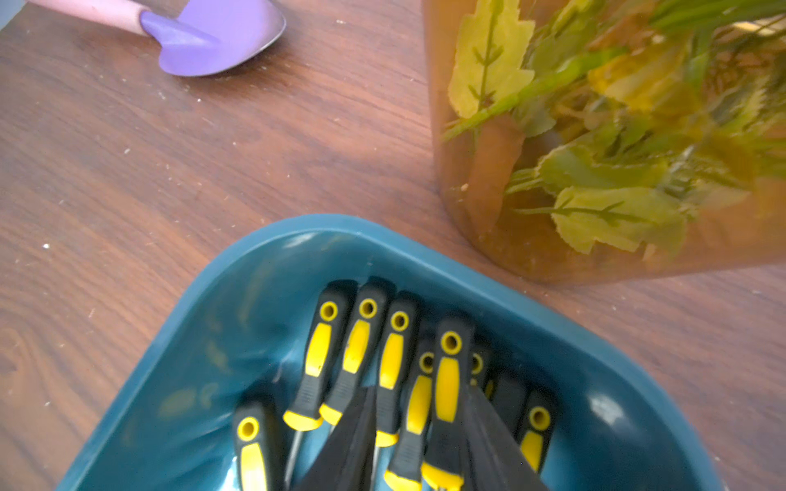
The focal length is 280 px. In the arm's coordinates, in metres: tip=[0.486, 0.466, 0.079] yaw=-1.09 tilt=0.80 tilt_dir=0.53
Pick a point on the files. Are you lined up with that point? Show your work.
Files: pixel (355, 340)
Where the gripper would land if lowered vertically: (407, 389)
Error right in the picture ≈ -0.026 m
Error up in the picture ≈ 0.020 m
Picture right, in the arm's axes = (cos(yaw), sin(yaw)) = (cos(-1.09), sin(-1.09)) = (0.462, -0.887)
Picture up, in the arm's axes = (-sin(yaw), cos(yaw)) = (0.887, 0.462)
Move = error right × picture right + error up × picture up = -0.026 × (0.462, -0.887) + 0.020 × (0.887, 0.462) = (0.006, 0.032) m
Goal = tip + move = (0.486, 0.466) + (0.006, 0.032) = (0.492, 0.498) m
Length of the move = √(0.006² + 0.032²) = 0.033 m
Lined up (within 0.02 m)? 0.033 ≥ 0.02, so no
